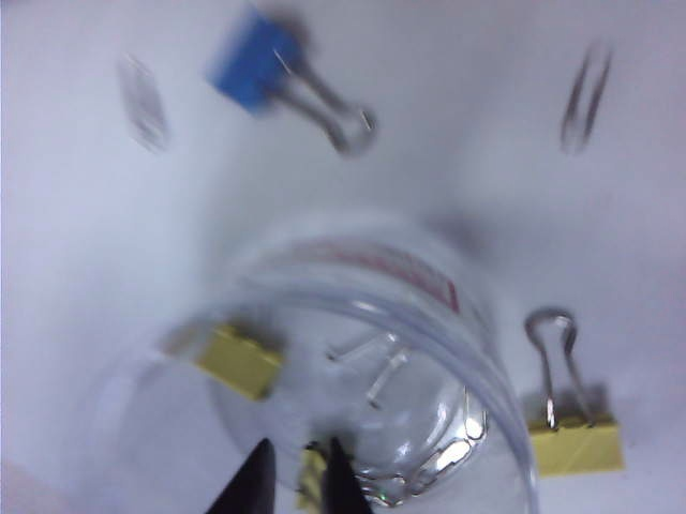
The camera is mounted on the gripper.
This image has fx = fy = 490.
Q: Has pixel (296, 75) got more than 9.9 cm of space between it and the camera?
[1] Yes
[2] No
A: 1
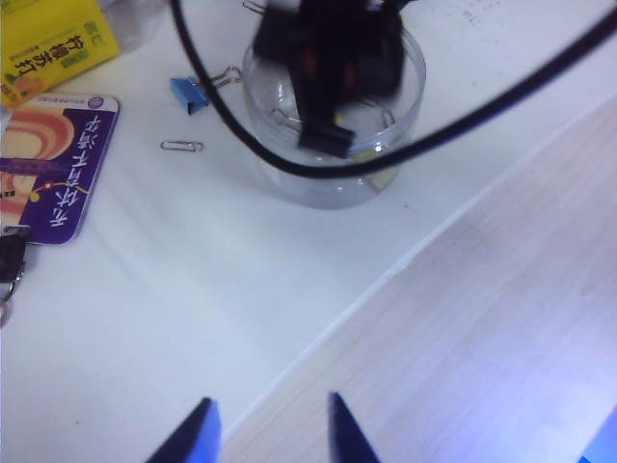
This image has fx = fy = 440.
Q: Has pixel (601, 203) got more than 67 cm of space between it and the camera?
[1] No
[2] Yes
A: 1
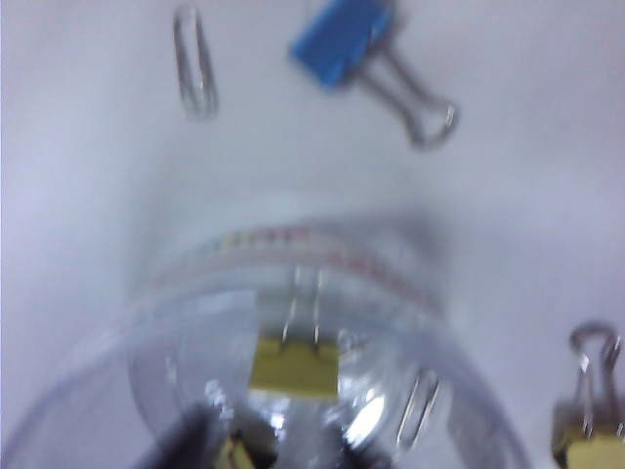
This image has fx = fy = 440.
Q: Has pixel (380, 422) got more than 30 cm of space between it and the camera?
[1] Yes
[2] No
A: 2
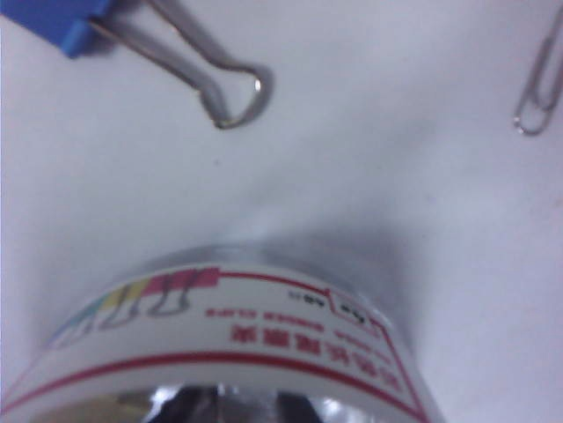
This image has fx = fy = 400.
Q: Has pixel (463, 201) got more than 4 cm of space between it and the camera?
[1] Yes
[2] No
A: 1
